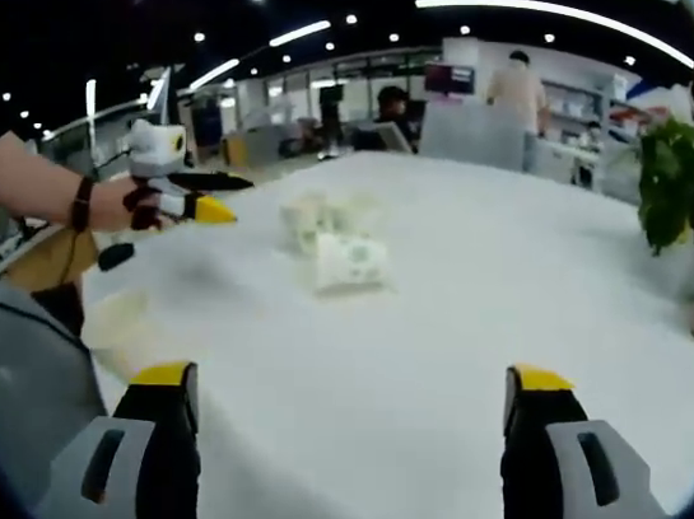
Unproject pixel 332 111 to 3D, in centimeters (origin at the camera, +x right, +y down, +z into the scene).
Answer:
(-26.9, -279.9, 456.2)

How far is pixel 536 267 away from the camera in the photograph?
326mm

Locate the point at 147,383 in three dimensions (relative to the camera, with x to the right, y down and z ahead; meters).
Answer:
(-0.075, 0.048, 0.073)

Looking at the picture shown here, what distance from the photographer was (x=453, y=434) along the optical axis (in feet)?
0.520

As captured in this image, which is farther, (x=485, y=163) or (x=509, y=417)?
(x=485, y=163)

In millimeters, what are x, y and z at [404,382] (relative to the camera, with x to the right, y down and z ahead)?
(48, 103, 207)

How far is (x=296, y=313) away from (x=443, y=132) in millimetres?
1035

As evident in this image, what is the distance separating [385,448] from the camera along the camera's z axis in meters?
0.157

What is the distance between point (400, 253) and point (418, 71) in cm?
557.9

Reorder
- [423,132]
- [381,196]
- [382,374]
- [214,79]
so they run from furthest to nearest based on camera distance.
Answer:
[214,79]
[423,132]
[381,196]
[382,374]

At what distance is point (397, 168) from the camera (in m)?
0.875

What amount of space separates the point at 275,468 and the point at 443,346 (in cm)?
18.1

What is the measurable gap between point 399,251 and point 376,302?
4.73 inches

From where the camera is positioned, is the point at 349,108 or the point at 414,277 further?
the point at 349,108

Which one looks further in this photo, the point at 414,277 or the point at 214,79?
the point at 214,79

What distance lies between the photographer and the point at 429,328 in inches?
10.14

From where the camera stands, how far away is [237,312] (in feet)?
0.968

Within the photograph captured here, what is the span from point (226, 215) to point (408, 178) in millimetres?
599

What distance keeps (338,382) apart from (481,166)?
3.315ft

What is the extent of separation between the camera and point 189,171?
1.113 feet

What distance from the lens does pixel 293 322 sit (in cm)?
27.8

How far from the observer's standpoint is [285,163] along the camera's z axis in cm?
485.2

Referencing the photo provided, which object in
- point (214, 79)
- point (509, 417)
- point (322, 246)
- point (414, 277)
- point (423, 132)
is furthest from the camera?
point (214, 79)
